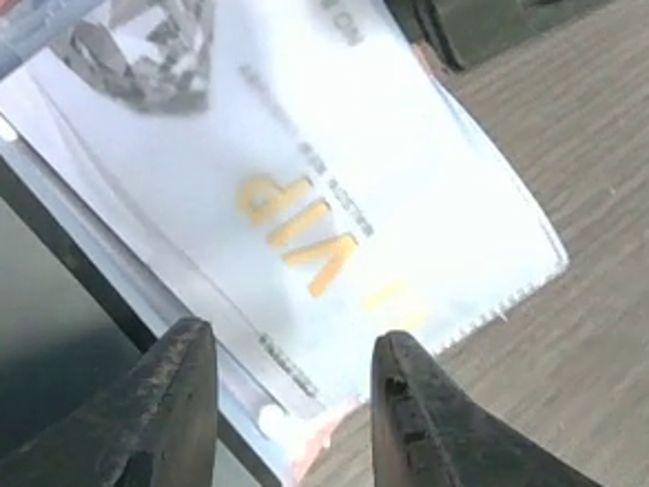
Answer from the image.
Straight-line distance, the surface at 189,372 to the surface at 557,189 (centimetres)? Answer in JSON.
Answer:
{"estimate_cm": 15.0}
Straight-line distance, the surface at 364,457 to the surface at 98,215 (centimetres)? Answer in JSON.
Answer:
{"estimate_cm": 8.6}
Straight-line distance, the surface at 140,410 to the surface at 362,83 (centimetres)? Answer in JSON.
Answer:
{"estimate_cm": 6.6}
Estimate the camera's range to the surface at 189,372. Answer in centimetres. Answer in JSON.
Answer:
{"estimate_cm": 11.9}
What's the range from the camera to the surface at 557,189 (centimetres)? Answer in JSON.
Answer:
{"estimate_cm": 24.5}
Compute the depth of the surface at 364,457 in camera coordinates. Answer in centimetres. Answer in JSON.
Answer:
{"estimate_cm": 20.2}
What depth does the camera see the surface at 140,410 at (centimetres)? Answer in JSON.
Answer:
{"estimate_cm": 10.4}
